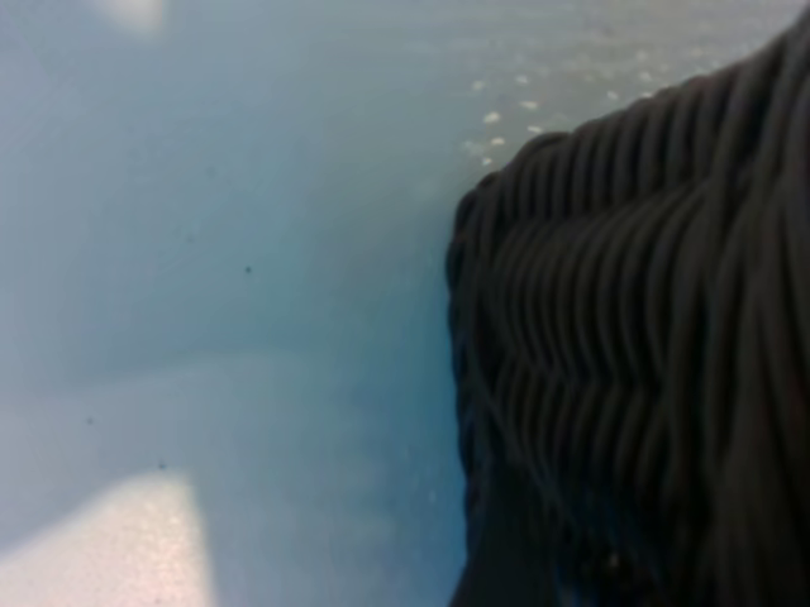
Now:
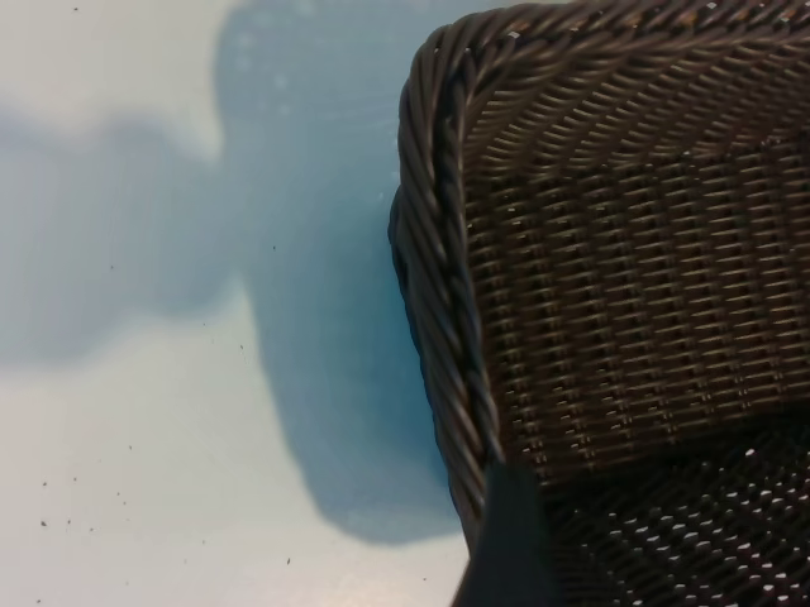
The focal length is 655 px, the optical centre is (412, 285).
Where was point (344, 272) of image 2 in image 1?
out of view
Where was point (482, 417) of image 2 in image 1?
moved
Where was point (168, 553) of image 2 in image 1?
out of view
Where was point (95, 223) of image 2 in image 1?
out of view
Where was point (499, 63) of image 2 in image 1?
moved
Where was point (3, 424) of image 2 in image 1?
out of view
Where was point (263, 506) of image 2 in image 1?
out of view
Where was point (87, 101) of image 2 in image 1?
out of view
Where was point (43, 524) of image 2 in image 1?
out of view
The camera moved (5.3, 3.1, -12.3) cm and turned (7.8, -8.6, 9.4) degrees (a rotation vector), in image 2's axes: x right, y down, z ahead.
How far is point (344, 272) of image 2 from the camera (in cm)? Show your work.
In image 1: out of view, so can't triangulate
Estimated depth ~ 14.1 cm
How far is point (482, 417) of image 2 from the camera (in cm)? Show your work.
In image 1: it moved, so can't triangulate
Estimated depth ~ 10.6 cm
